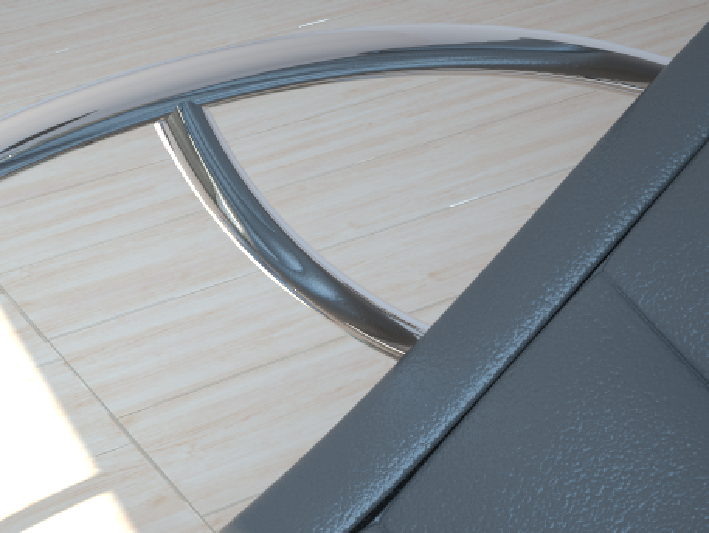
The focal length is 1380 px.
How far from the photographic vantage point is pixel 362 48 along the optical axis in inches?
33.2

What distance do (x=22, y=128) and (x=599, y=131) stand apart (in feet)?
5.90

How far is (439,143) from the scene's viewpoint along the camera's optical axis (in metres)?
2.44

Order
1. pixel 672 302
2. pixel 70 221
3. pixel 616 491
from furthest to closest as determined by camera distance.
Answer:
pixel 70 221 > pixel 672 302 > pixel 616 491

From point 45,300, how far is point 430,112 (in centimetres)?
88

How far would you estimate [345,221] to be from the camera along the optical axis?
218 cm

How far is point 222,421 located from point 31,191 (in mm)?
868

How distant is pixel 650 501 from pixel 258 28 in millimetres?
2487

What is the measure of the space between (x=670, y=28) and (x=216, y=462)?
1.67 m

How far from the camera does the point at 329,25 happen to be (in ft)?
10.2

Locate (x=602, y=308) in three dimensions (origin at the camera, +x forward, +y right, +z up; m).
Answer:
(0.84, 0.15, -0.03)

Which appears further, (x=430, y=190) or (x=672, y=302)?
(x=430, y=190)

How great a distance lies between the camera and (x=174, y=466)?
1603 mm

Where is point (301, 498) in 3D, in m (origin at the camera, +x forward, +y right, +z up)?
(0.85, -0.03, -0.14)

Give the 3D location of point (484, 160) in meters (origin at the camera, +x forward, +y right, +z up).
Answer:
(2.36, 0.22, 0.18)

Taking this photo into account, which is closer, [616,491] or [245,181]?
[616,491]

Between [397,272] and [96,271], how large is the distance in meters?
0.46

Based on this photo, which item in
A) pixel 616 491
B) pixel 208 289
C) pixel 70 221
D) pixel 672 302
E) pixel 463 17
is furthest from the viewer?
pixel 463 17

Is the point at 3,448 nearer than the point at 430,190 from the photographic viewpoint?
Yes

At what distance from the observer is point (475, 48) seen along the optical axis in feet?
2.90

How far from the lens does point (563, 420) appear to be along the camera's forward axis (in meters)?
0.80

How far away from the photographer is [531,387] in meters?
0.82

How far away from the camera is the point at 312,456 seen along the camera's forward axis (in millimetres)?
871
